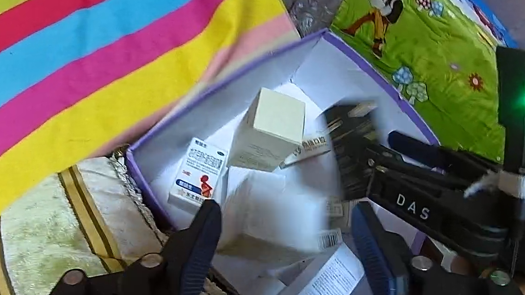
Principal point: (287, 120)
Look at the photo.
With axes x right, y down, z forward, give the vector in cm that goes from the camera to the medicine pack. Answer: (-8.4, 3.5, 27.3)
